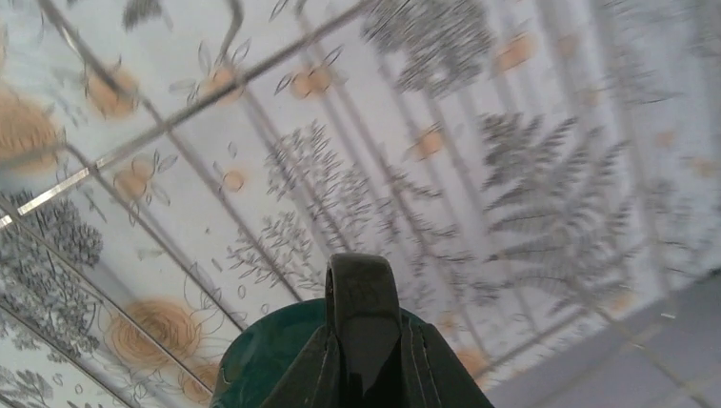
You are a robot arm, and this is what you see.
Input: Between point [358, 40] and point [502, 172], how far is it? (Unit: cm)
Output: Roughly 9.9 cm.
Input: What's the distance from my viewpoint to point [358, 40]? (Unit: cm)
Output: Roughly 17.4 cm.
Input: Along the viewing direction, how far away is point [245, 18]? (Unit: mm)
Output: Roughly 162 mm.
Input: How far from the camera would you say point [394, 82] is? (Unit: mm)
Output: Roughly 183 mm.
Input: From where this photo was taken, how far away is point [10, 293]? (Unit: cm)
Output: Roughly 18.2 cm.
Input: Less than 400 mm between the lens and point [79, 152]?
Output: Yes.
